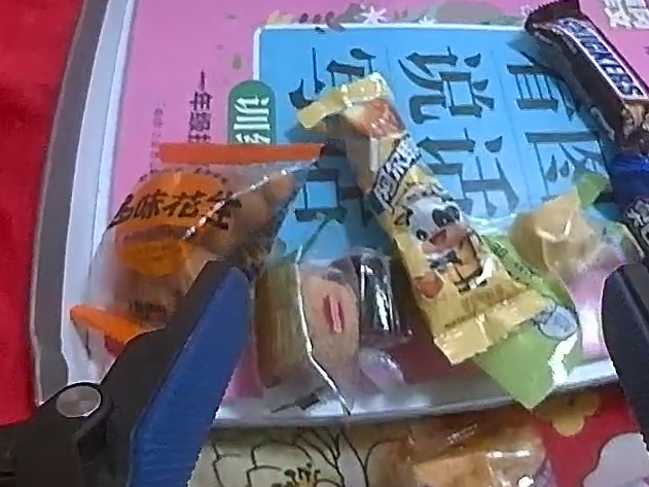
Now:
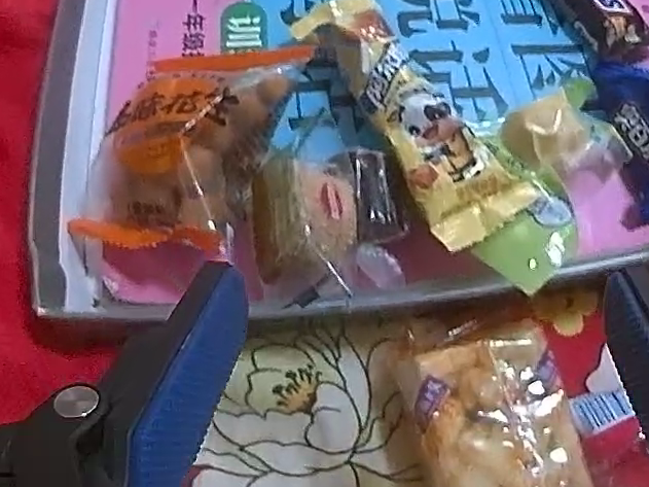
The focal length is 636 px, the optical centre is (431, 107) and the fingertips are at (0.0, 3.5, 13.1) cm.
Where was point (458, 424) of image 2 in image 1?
out of view
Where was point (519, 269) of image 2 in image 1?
[521, 382]
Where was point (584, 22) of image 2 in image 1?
[601, 108]
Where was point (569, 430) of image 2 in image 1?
out of view
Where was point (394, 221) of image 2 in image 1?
[397, 328]
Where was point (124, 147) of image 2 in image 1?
[127, 244]
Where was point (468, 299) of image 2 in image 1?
[468, 410]
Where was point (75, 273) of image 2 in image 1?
[78, 361]
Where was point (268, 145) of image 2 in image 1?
[272, 243]
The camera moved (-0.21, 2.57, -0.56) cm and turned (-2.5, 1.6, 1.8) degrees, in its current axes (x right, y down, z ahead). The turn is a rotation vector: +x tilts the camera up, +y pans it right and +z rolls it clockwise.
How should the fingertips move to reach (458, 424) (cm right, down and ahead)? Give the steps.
Match in image 1: out of view, so can't triangulate
Depth by eye: about 17.0 cm
Right of the camera: about 0.8 cm
Down from the camera: about 9.3 cm
From the fingertips = (right, down, depth) - fingertips = (0.8, 9.3, 17.0) - (0.0, 3.5, 13.1) = (0.8, 5.8, 3.9) cm
Between the fingers? no
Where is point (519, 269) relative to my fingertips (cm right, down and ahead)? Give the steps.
Match in image 1: (521, 382)
Lens distortion: too large to triangulate
Depth by eye: about 19.2 cm
Right of the camera = (x - centre x) * depth / focal length = (519 - 431) * 19.2 / 636 = 2.7 cm
Down from the camera = (y - centre y) * depth / focal length = (269 - 107) * 19.2 / 636 = 4.9 cm
From the fingertips = (right, down, depth) - fingertips = (2.7, 4.9, 19.2) - (0.0, 3.5, 13.1) = (2.7, 1.4, 6.1) cm
Between the fingers? no
